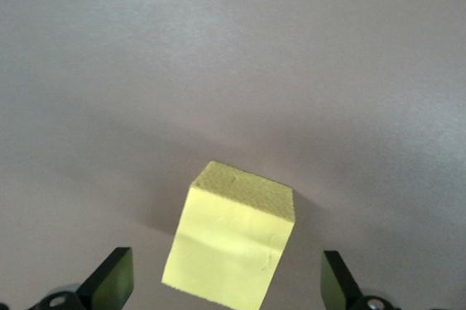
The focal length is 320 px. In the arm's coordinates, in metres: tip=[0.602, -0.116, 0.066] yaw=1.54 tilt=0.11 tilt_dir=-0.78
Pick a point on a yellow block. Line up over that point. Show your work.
Yellow block: at (230, 236)
Spot straight below the gripper: (230, 253)
Offset right in the picture ≈ 0.001 m
Offset up in the picture ≈ 0.010 m
Picture right, in the arm's axes = (cos(yaw), sin(yaw)) = (cos(1.54), sin(1.54)) = (0.031, 1.000)
Picture up, in the arm's axes = (-sin(yaw), cos(yaw)) = (-1.000, 0.031)
Move = offset right · picture right + offset up · picture up = 0.001 · (0.031, 1.000) + 0.010 · (-1.000, 0.031) = (-0.010, 0.001) m
New position = tip + move = (0.602, -0.116) + (-0.010, 0.001) = (0.592, -0.115) m
Distance to move = √((-0.010)² + 0.001²) = 0.010 m
Lined up before the move (within 0.02 m)? 0.010 < 0.02, so yes
